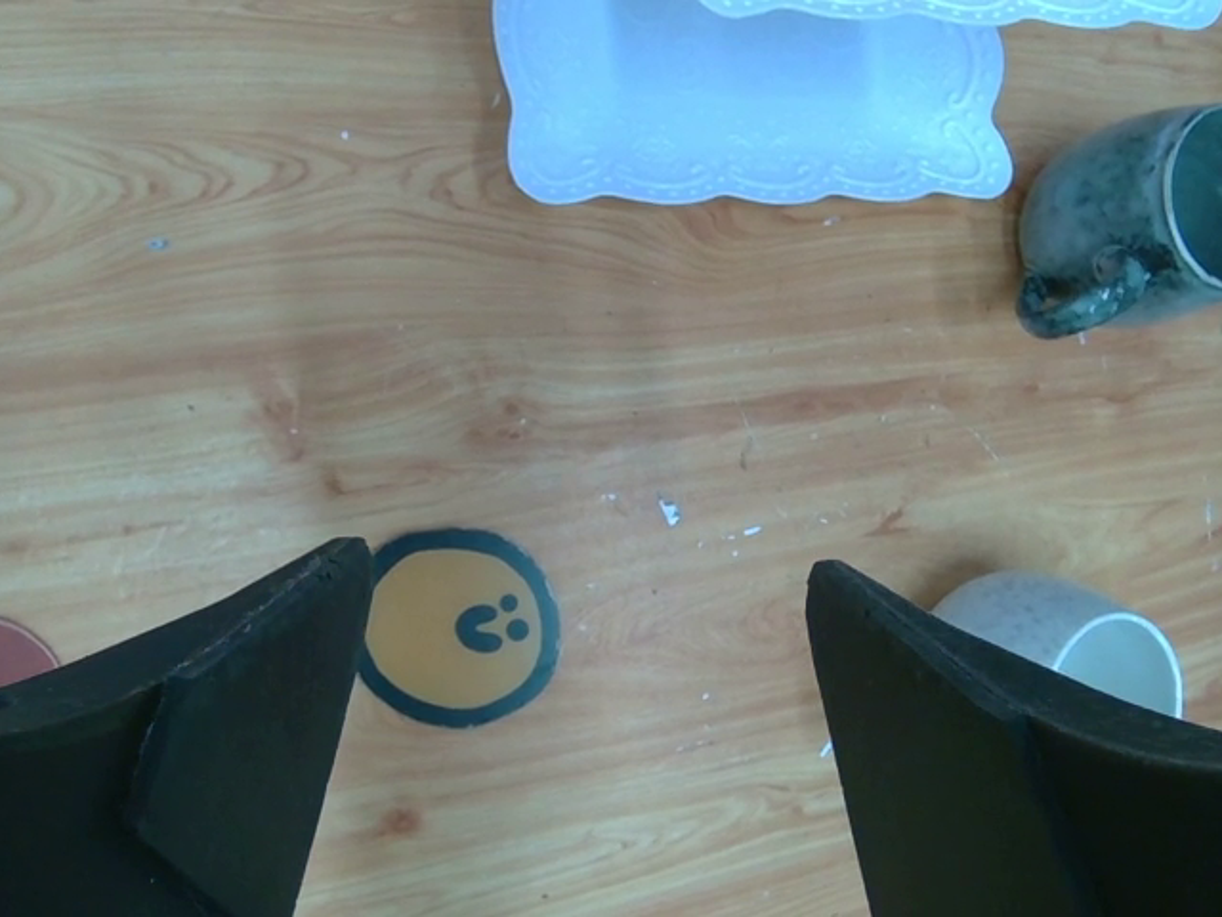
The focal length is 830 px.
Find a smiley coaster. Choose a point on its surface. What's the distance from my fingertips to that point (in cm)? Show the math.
Where the fingertips would meet: pixel (587, 569), depth: about 14.9 cm
Smiley coaster: pixel (461, 658), depth: about 34.4 cm
Forward = object depth - fingertip depth = 34.4 - 14.9 = 19.5 cm
Right of the fingertips: about -5.4 cm
Down from the fingertips: about 6.1 cm
Distance = sqrt(forward^2 + right^2 + down^2) = sqrt(19.5^2 + (-5.4)^2 + 6.1^2) = 21.1 cm
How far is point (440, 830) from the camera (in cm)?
34.4
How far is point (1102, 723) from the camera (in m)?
0.075
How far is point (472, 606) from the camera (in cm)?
34.6
